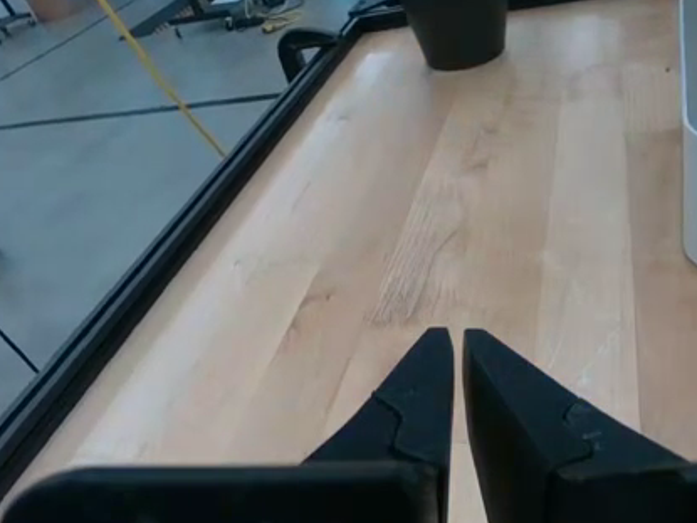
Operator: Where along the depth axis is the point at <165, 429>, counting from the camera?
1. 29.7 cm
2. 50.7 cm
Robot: 1
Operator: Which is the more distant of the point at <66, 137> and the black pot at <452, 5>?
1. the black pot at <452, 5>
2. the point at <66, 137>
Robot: 2
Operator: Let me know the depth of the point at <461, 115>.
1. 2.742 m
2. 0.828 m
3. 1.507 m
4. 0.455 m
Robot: 4
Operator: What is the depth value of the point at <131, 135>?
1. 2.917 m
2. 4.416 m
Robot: 1
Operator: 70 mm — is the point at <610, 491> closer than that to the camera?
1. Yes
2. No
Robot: 1
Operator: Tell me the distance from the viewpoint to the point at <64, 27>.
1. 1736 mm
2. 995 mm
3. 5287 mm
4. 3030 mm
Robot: 3
